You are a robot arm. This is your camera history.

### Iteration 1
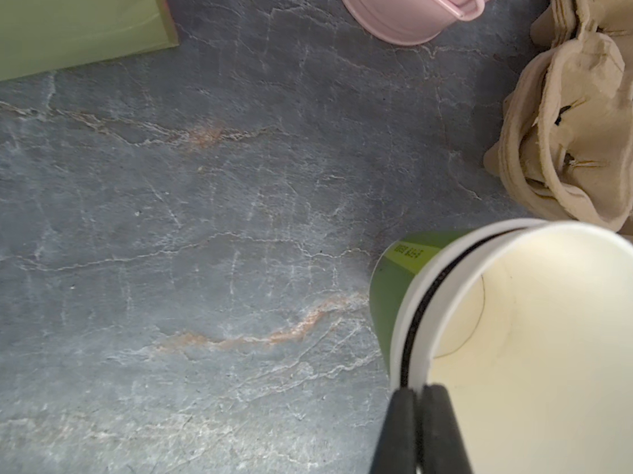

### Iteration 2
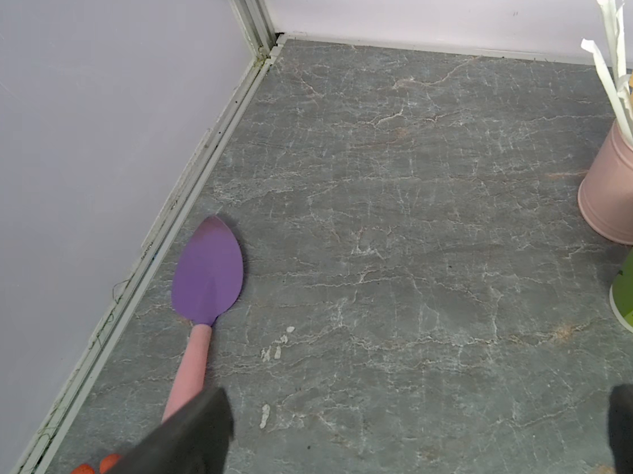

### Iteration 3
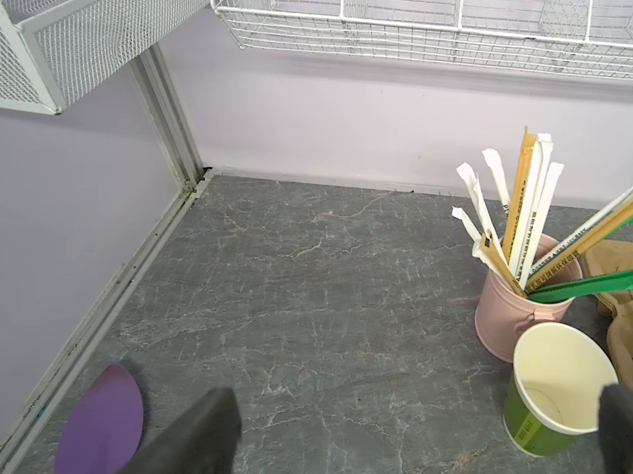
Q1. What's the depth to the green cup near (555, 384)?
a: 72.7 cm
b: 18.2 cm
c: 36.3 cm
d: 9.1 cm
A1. c

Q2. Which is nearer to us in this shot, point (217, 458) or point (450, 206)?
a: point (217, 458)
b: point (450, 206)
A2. a

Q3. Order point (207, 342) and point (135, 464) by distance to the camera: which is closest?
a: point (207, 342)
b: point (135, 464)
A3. b

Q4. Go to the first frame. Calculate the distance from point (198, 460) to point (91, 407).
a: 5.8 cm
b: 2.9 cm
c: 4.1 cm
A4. a

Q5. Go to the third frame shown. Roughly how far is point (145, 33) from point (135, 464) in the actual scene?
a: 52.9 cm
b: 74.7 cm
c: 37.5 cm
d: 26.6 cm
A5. c

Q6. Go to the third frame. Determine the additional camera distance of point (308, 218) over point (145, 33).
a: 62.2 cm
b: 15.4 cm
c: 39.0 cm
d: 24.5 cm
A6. d

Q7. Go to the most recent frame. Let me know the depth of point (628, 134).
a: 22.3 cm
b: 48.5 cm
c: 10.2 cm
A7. b

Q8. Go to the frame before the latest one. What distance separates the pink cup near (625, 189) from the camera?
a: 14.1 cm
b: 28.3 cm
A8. b

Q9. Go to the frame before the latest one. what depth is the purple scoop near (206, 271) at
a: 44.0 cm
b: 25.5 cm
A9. a

